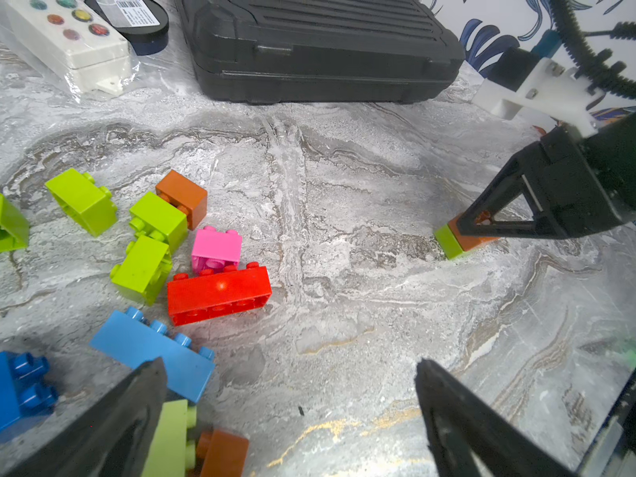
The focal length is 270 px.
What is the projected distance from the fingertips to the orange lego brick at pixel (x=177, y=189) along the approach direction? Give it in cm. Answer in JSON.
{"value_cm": 12.3}
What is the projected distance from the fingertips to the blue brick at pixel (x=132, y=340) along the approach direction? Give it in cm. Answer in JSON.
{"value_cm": 4.0}
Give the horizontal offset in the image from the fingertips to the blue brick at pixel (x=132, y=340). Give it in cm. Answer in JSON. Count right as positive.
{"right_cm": -8.5}
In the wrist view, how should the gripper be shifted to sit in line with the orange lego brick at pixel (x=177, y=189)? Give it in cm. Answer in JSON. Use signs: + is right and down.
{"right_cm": -8.2, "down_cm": -2.2}
